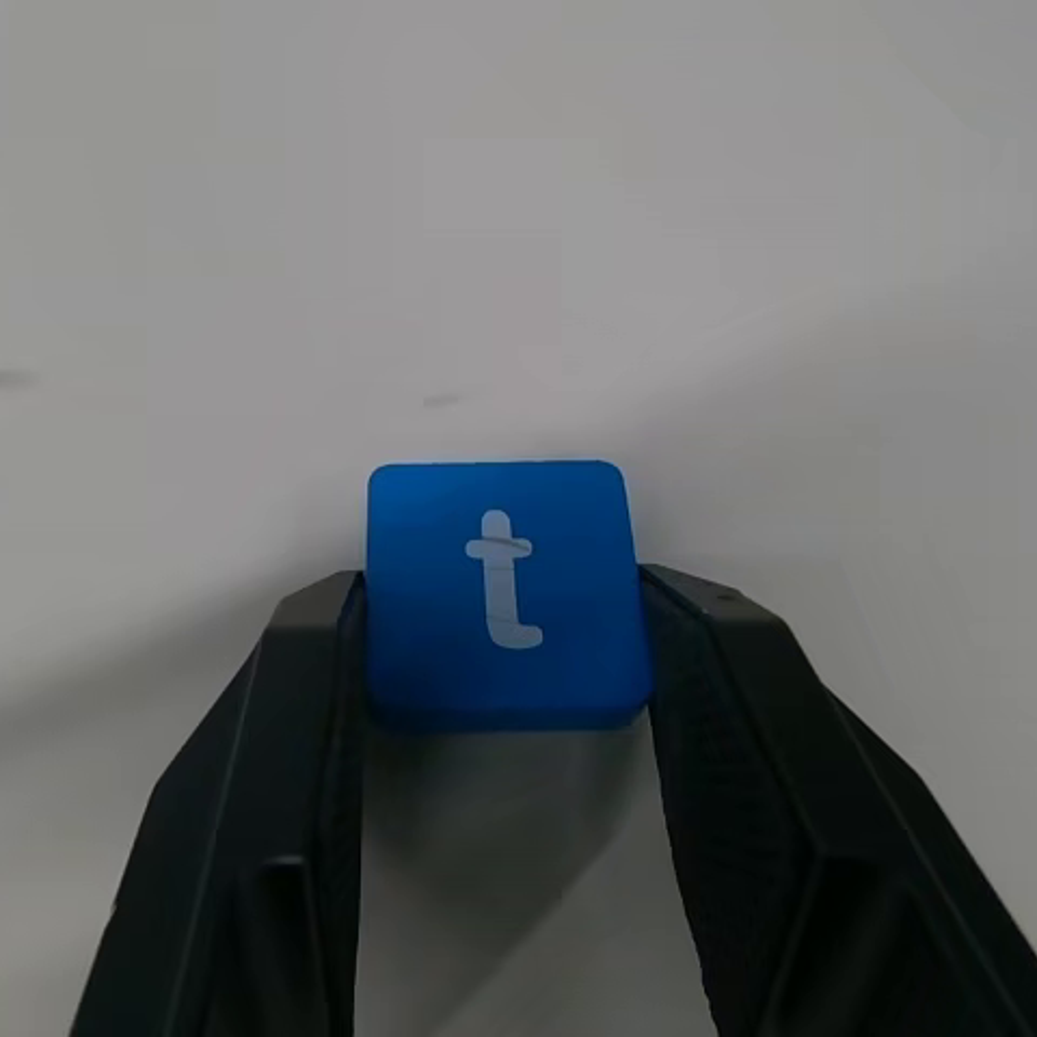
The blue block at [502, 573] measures 3.0 cm across.
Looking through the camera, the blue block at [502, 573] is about 9.5 cm away.
